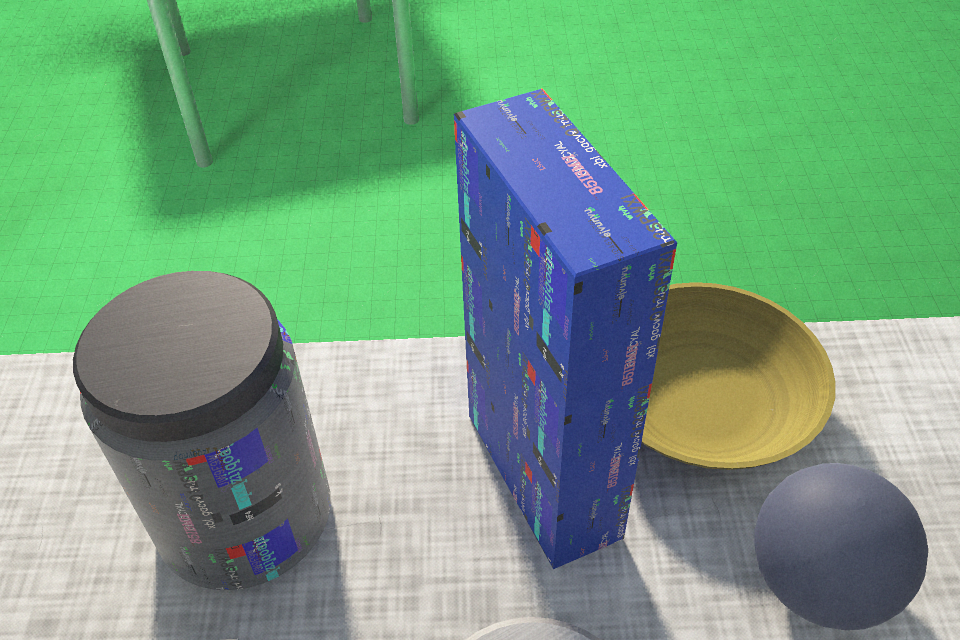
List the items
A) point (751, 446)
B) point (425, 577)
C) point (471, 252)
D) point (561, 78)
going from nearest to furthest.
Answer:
point (471, 252) < point (425, 577) < point (751, 446) < point (561, 78)

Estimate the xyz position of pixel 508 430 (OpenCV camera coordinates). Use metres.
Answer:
(0.013, 0.049, 0.414)

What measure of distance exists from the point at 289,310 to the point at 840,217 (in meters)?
0.898

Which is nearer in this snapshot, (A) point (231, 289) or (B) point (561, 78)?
(A) point (231, 289)

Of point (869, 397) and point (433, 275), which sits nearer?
point (869, 397)

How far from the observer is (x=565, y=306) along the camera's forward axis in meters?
0.299

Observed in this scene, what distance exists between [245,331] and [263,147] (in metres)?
1.419

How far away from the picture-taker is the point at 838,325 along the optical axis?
514 mm

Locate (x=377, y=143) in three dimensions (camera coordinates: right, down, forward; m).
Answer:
(-0.185, -0.319, 1.701)

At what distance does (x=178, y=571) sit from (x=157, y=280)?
0.430 ft

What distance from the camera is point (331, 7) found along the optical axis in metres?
2.029

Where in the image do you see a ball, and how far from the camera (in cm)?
(841, 546), 35.7 cm

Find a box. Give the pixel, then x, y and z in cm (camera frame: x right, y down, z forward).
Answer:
[557,317], at (2.5, -0.1, 30.9)

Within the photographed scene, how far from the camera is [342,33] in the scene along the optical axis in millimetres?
1957

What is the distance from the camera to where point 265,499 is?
37.4 centimetres

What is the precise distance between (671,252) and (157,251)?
4.461 ft

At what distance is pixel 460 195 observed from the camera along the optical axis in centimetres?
36.6

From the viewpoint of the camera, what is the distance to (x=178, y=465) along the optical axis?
339 millimetres

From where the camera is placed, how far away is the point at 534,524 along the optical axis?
425mm
